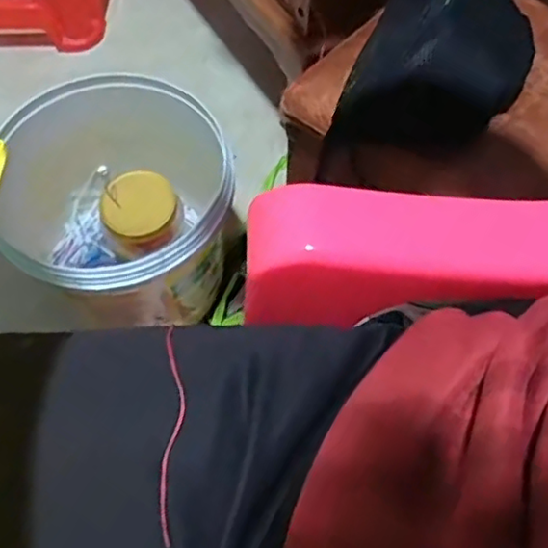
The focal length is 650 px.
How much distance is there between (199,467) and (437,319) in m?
0.151

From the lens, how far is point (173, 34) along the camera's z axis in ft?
3.342

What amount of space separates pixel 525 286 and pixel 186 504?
226 mm

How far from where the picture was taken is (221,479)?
363 millimetres

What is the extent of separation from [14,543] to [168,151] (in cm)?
49.2

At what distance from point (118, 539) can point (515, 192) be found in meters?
0.426

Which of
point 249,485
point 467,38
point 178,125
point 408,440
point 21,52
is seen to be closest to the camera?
point 408,440

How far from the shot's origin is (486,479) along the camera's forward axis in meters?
0.263

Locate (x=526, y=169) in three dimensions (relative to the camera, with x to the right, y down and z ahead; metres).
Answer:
(0.229, -0.095, 0.571)

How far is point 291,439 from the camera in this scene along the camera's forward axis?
37.0 centimetres

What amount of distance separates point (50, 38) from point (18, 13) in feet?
0.193

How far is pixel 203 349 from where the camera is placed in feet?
1.323

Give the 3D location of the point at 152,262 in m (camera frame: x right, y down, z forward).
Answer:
(-0.118, -0.013, 0.642)

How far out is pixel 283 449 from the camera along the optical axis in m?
0.368

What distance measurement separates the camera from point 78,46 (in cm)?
103.6

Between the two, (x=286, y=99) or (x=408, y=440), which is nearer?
(x=408, y=440)

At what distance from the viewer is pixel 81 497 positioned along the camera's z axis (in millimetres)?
410

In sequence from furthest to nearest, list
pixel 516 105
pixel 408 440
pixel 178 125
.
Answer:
pixel 178 125 > pixel 516 105 > pixel 408 440

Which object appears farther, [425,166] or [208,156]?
[208,156]

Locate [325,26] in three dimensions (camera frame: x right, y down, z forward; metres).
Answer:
(0.064, -0.309, 0.772)

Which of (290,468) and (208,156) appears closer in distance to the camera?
(290,468)

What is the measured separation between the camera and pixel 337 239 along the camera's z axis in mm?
369

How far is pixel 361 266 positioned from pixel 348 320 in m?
0.057
